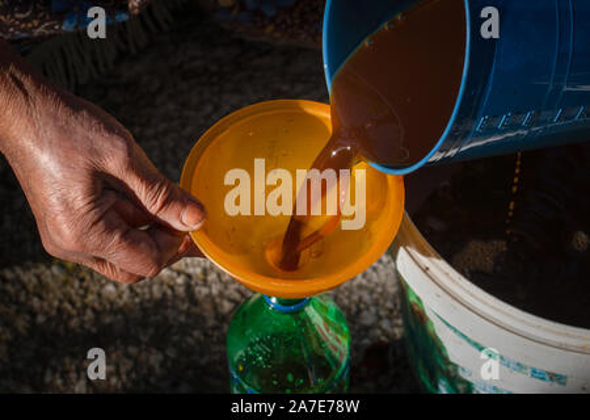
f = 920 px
The true width of the green plastic bottle located at <289, 347> is 9.0cm.
The maximum extent of the bottle mouth located at <286, 303> is roughly 2.6cm.
From where the picture was taken, the green plastic bottle located at <289, 347> is about 67.7cm away.
To fit around the orange plastic funnel located at <255, 218>, the fingers should spread 13.9cm.
